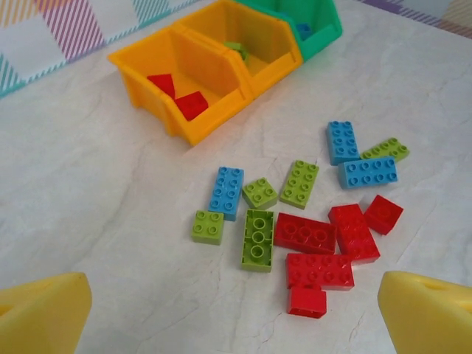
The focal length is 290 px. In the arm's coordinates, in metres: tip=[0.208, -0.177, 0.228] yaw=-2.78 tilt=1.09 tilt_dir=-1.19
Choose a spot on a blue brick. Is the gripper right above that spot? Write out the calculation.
Blue brick: at (228, 184)
Spot straight below the gripper: below the image
Offset right in the image: about -0.011 m
Offset up in the image: about 0.176 m
Image right, in the arm's axes = (cos(yaw), sin(yaw)) = (cos(-2.78), sin(-2.78)) = (-0.935, -0.354)
Image up, in the arm's axes = (-sin(yaw), cos(yaw)) = (0.354, -0.935)
Move = offset right * image right + offset up * image up = -0.011 * (-0.935, -0.354) + 0.176 * (0.354, -0.935) = (0.073, -0.161) m
New position = tip + move = (0.208, -0.177) + (0.073, -0.161) = (0.281, -0.338) m
Distance to move = sqrt(0.073^2 + (-0.161)^2) = 0.177 m
Lined up (within 0.02 m)? 0.177 >= 0.02, so no
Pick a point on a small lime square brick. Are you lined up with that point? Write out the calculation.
Small lime square brick: at (207, 230)
Spot straight below the gripper: below the image
Offset right in the image: about -0.034 m
Offset up in the image: about 0.116 m
Image right, in the arm's axes = (cos(yaw), sin(yaw)) = (cos(-2.78), sin(-2.78)) = (-0.935, -0.354)
Image up, in the arm's axes = (-sin(yaw), cos(yaw)) = (0.354, -0.935)
Move = offset right * image right + offset up * image up = -0.034 * (-0.935, -0.354) + 0.116 * (0.354, -0.935) = (0.073, -0.096) m
New position = tip + move = (0.208, -0.177) + (0.073, -0.096) = (0.281, -0.273) m
Distance to move = sqrt(0.073^2 + (-0.096)^2) = 0.121 m
Lined up (within 0.02 m)? 0.121 >= 0.02, so no
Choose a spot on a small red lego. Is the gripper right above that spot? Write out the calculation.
Small red lego: at (382, 214)
Spot straight below the gripper: below the image
Offset right in the image: about 0.159 m
Offset up in the image: about 0.130 m
Image right, in the arm's axes = (cos(yaw), sin(yaw)) = (cos(-2.78), sin(-2.78)) = (-0.935, -0.354)
Image up, in the arm's axes = (-sin(yaw), cos(yaw)) = (0.354, -0.935)
Move = offset right * image right + offset up * image up = 0.159 * (-0.935, -0.354) + 0.130 * (0.354, -0.935) = (-0.103, -0.178) m
New position = tip + move = (0.208, -0.177) + (-0.103, -0.178) = (0.105, -0.355) m
Distance to move = sqrt((-0.103)^2 + (-0.178)^2) = 0.206 m
Lined up (within 0.02 m)? 0.206 >= 0.02, so no
